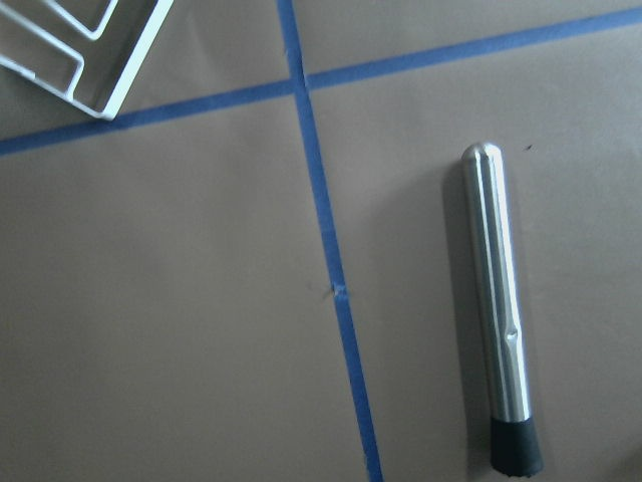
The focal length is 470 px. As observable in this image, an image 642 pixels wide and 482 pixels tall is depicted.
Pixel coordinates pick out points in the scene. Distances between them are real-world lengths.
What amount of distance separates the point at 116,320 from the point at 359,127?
204 millimetres

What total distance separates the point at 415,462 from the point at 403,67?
26.1 centimetres

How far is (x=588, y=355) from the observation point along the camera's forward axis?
1.016 feet

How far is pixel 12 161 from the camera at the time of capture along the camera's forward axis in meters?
0.301

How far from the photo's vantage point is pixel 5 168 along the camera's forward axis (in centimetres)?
30.2

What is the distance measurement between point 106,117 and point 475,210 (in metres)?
0.238

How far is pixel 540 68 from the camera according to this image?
29.3 cm

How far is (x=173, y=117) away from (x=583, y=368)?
1.034 ft

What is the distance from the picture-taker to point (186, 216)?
0.304m

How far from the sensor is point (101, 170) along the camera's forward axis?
11.87 inches

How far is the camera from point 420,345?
0.310m

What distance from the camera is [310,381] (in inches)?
12.33

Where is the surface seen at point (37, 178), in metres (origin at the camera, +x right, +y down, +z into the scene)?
(-0.184, -0.043, 0.302)

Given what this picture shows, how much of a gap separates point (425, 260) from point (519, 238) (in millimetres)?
62

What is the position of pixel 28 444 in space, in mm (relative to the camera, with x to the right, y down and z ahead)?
(-202, 138, 319)

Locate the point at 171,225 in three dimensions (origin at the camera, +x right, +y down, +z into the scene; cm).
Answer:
(-9.8, -1.2, 30.5)

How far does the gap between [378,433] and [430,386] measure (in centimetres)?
4.8

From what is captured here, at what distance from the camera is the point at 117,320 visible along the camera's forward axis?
31.1 centimetres
